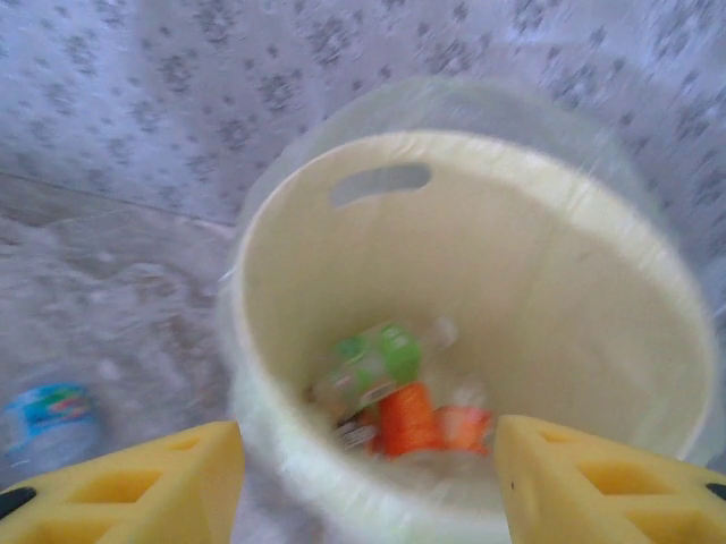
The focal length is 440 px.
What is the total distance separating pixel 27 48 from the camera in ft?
1.656

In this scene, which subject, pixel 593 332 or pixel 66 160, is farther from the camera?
pixel 66 160

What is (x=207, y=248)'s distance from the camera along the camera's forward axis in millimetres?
628

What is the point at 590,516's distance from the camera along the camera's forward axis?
0.057 metres

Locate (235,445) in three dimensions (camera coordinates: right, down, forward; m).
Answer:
(-0.026, 0.035, 0.089)

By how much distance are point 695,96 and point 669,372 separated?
279 millimetres

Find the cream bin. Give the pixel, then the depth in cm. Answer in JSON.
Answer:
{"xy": [545, 249], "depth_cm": 35.6}

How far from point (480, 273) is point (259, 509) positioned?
0.312 m

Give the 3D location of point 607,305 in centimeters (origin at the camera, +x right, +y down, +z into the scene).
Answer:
(17.3, 2.3, 31.3)

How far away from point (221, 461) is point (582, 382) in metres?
0.322

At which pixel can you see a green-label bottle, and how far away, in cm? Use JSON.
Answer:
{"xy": [380, 358], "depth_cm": 41.0}

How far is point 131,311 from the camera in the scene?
0.555m

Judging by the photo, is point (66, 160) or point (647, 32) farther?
point (66, 160)

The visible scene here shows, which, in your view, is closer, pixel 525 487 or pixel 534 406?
pixel 525 487

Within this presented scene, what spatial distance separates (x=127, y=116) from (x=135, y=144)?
43 mm

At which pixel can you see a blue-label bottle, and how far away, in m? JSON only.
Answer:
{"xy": [45, 414], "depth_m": 0.401}

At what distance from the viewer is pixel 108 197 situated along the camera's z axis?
2.212ft

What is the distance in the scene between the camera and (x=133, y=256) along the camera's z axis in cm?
60.9

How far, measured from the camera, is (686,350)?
9.33 inches

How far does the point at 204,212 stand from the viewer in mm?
650
